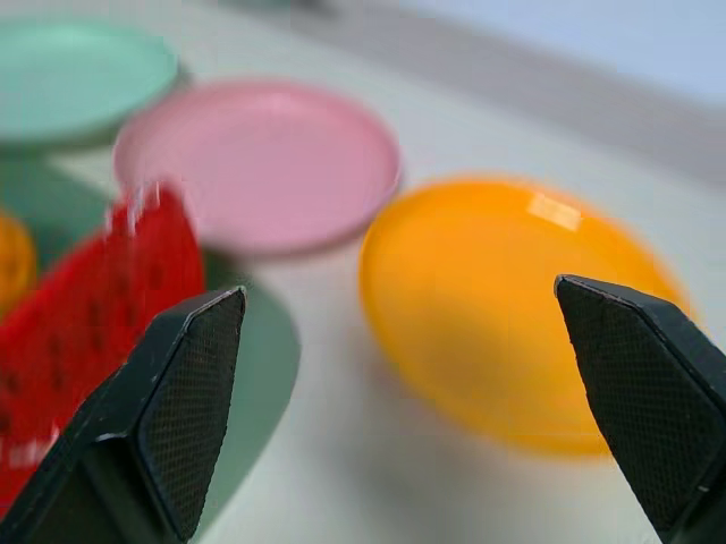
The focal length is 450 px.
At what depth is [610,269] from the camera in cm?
30.0

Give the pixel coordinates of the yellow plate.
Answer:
(511, 316)

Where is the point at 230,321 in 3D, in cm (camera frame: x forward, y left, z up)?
(9.3, 2.6, -1.0)

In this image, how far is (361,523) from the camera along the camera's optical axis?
0.187m

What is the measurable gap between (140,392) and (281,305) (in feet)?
0.637

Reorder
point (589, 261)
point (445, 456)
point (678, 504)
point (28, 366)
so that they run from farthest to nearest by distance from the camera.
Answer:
1. point (589, 261)
2. point (445, 456)
3. point (28, 366)
4. point (678, 504)

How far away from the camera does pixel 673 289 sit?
0.279m

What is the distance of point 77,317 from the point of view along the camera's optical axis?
16.1 centimetres

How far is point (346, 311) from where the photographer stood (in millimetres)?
258

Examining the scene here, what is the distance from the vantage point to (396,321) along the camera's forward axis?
0.819 feet

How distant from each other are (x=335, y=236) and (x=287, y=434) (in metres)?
0.127

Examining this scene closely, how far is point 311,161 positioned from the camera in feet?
1.144

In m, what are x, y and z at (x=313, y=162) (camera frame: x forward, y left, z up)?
(0.348, 0.034, 0.084)

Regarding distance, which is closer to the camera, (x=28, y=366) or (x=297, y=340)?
(x=28, y=366)

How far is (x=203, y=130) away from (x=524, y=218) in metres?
0.258

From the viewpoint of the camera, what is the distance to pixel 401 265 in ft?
0.921

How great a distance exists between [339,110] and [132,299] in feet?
0.854

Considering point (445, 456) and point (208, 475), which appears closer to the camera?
point (208, 475)
